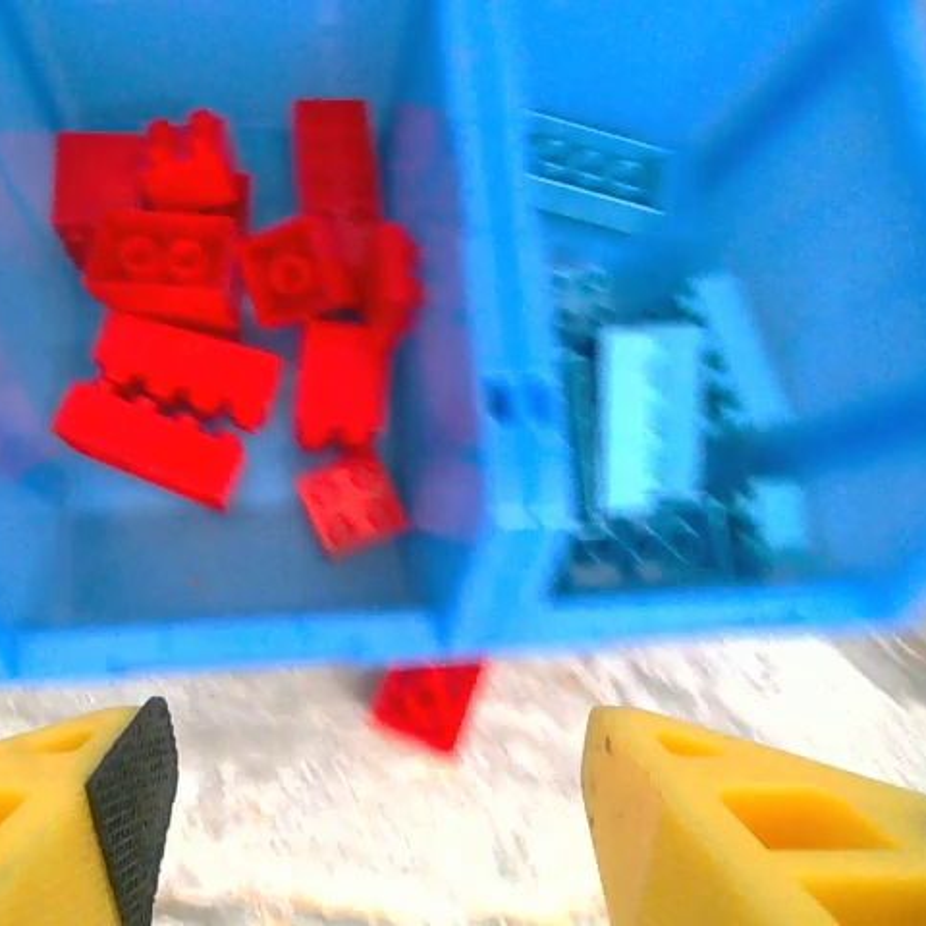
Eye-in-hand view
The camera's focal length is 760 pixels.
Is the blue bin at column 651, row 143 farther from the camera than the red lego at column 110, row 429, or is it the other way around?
The blue bin.

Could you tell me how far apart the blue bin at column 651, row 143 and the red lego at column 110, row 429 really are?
0.273 metres.

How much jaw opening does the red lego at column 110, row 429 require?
0.022 metres.

